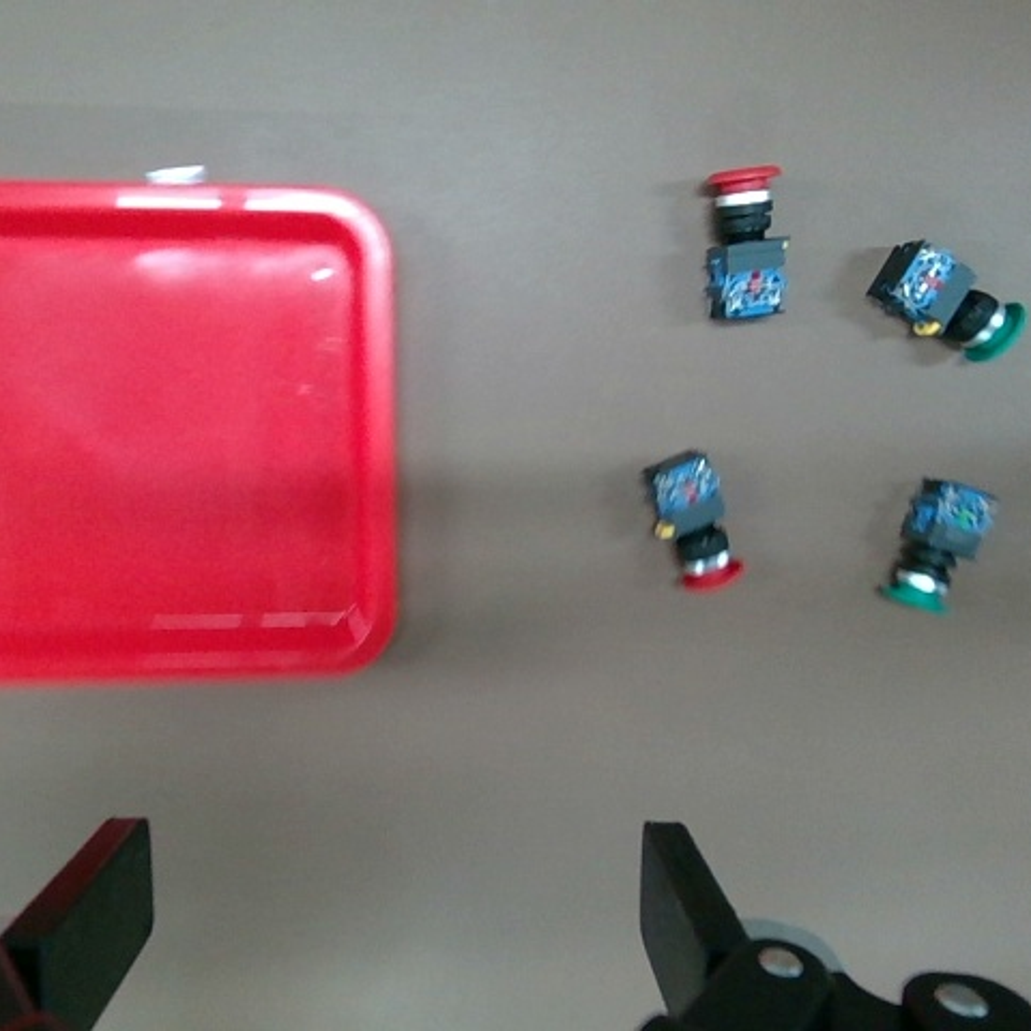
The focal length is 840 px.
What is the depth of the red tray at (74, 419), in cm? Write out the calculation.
True size ~ 25.8 cm
Edge pixels: (76, 185), (76, 677)
Size in pixels = 677 - 185 = 492 px
Distance = focal length * true size / size in pixels = 840 * 25.8 / 492 = 44.0 cm
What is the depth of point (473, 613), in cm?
50.4
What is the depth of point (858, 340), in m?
0.487
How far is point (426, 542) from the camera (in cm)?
49.1
